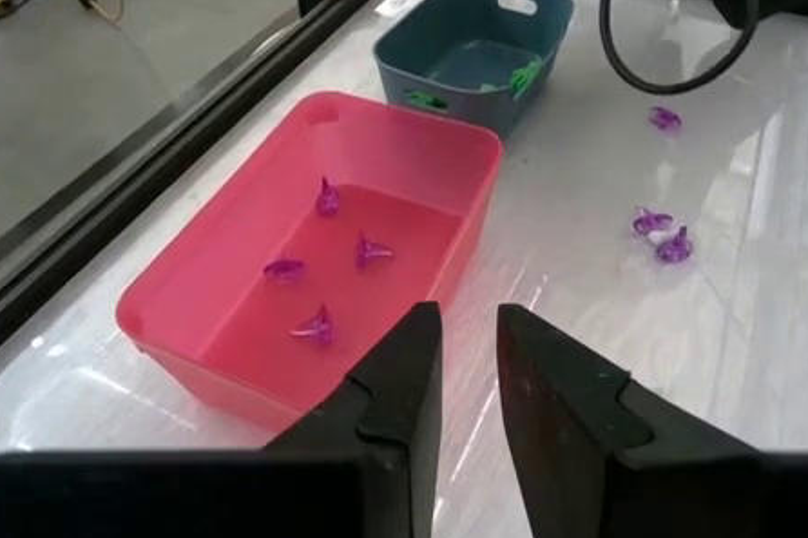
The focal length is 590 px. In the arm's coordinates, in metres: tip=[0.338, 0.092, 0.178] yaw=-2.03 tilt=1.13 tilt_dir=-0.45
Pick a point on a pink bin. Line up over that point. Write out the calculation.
Pink bin: at (430, 162)
Where the gripper would land: below the image
Error right in the image: about -0.006 m
Error up in the image: about 0.215 m
Image right, in the arm's axes = (cos(yaw), sin(yaw)) = (cos(-2.03), sin(-2.03)) = (-0.443, -0.896)
Image up, in the arm's axes = (-sin(yaw), cos(yaw)) = (0.896, -0.443)
Move = error right * image right + error up * image up = -0.006 * (-0.443, -0.896) + 0.215 * (0.896, -0.443) = (0.195, -0.090) m
New position = tip + move = (0.338, 0.092) + (0.195, -0.090) = (0.533, 0.002) m
Length of the move = sqrt(0.195^2 + (-0.090)^2) = 0.215 m
Lined up before the move (within 0.02 m)? 0.215 >= 0.02, so no
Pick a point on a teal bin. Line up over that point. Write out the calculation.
Teal bin: at (470, 6)
Where the gripper would land: below the image
Error right in the image: about 0.029 m
Error up in the image: about 0.401 m
Image right, in the arm's axes = (cos(yaw), sin(yaw)) = (cos(-2.03), sin(-2.03)) = (-0.443, -0.896)
Image up, in the arm's axes = (-sin(yaw), cos(yaw)) = (0.896, -0.443)
Move = error right * image right + error up * image up = 0.029 * (-0.443, -0.896) + 0.401 * (0.896, -0.443) = (0.346, -0.204) m
New position = tip + move = (0.338, 0.092) + (0.346, -0.204) = (0.684, -0.112) m
Length of the move = sqrt(0.346^2 + (-0.204)^2) = 0.402 m
Lined up before the move (within 0.02 m)? 0.402 >= 0.02, so no
